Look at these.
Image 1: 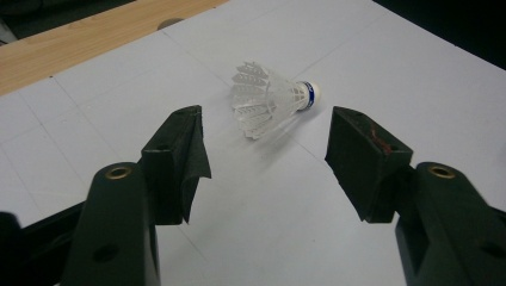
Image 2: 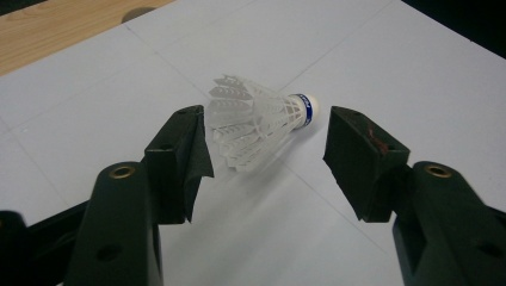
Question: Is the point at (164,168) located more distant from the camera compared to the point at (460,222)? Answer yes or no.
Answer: Yes

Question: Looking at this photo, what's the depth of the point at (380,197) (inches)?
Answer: 3.3 inches from the camera.

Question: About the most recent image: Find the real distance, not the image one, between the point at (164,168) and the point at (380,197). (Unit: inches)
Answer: 2.7 inches

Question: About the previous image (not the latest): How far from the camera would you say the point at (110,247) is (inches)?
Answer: Its depth is about 2.1 inches.

